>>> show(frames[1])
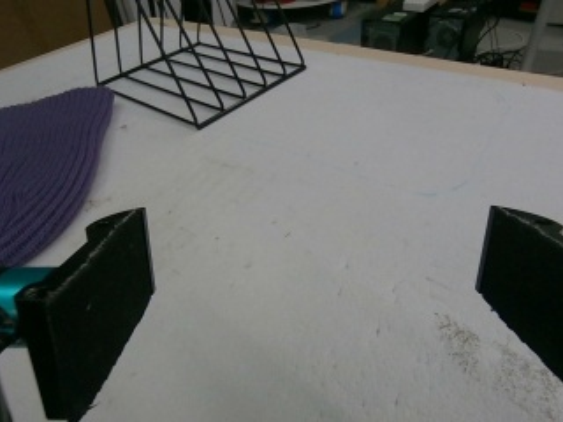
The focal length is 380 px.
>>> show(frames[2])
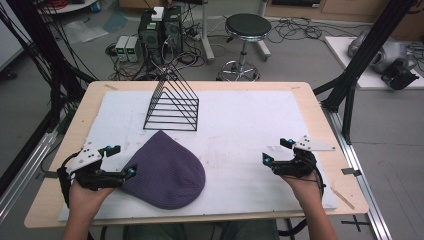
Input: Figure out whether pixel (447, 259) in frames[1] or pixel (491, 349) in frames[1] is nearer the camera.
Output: Pixel (491, 349) in frames[1].
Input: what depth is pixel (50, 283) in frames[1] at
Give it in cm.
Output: 7 centimeters.
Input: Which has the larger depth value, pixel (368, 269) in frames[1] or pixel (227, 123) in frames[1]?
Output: Pixel (227, 123) in frames[1].
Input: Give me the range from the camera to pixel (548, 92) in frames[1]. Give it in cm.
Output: 34 centimeters.
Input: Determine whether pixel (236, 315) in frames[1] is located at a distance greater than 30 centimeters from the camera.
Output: No.
